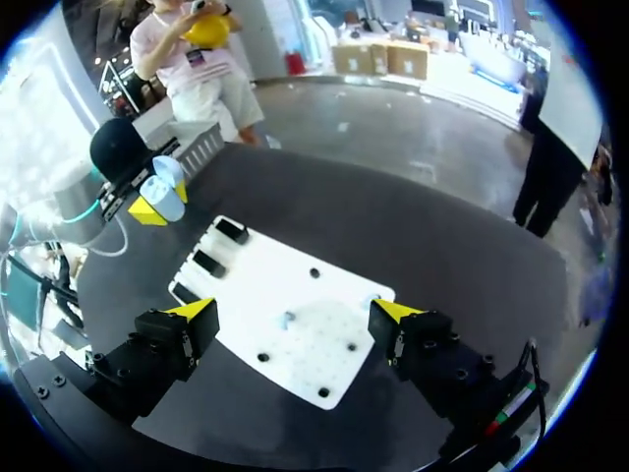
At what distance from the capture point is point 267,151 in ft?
1.354

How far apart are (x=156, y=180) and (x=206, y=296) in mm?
181

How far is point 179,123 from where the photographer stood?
512mm

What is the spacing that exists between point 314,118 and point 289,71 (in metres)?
1.725

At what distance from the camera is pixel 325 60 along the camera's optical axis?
2424mm

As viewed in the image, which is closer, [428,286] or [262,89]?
[428,286]

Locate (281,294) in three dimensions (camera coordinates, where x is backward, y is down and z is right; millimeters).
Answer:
(-247, 80, -25)

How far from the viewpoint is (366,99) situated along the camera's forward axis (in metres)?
1.901

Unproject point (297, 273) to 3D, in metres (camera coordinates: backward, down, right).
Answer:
(-0.256, 0.055, -0.006)

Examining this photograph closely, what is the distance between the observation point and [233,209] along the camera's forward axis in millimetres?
345

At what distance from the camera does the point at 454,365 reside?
41 mm

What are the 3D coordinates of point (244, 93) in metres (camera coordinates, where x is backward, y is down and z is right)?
(-0.827, -0.659, -0.281)

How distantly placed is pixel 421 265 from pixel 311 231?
15.5cm

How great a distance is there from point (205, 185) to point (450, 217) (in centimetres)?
45.5

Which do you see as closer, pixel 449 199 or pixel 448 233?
pixel 448 233

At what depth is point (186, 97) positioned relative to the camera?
0.668 m

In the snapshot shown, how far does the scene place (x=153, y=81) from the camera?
6.282ft

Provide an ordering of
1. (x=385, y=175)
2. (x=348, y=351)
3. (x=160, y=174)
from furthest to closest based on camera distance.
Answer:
(x=385, y=175) → (x=348, y=351) → (x=160, y=174)

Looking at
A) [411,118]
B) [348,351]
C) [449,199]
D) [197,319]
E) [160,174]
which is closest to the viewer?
[197,319]

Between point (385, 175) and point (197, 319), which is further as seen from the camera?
point (385, 175)

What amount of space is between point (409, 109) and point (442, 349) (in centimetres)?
230.9

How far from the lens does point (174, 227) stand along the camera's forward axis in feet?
1.177

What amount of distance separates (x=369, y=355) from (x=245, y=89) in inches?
42.88
